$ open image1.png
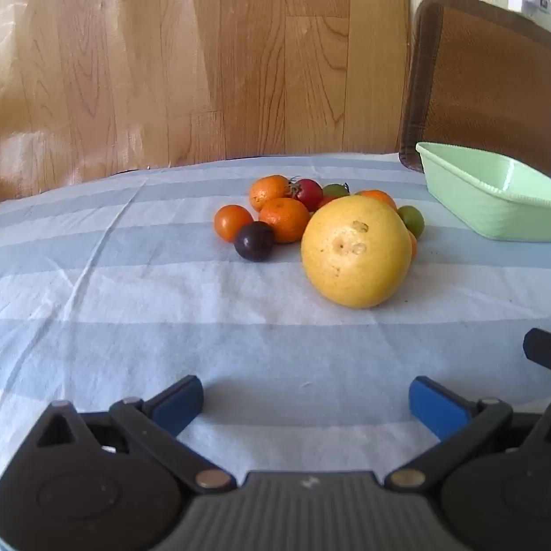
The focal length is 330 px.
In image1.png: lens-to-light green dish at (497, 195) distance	23.0cm.
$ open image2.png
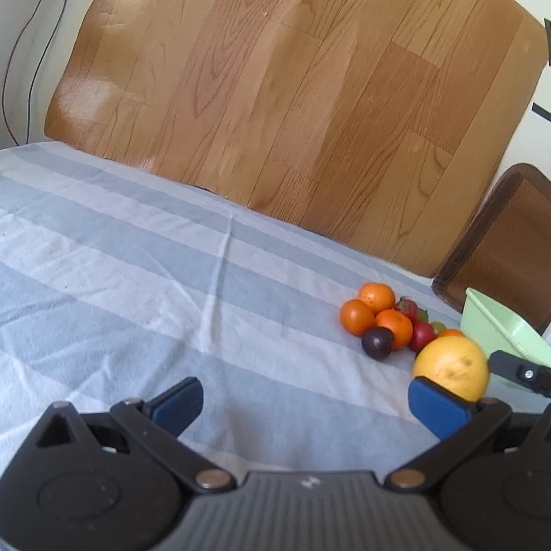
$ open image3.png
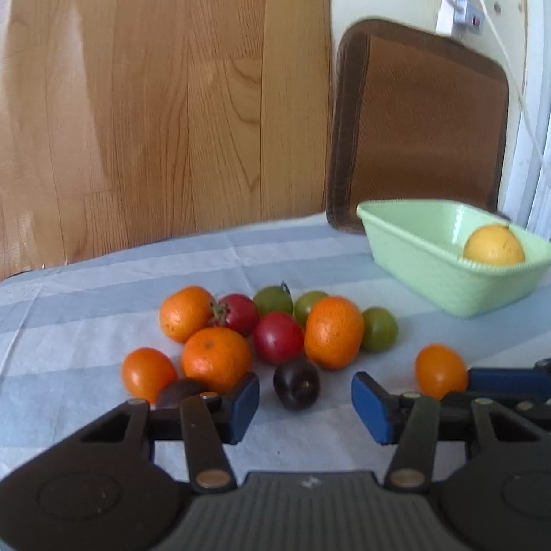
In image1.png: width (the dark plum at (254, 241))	2.7cm.
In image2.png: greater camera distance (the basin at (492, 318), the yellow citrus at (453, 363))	The basin.
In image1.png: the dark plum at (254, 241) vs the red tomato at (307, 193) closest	The dark plum.
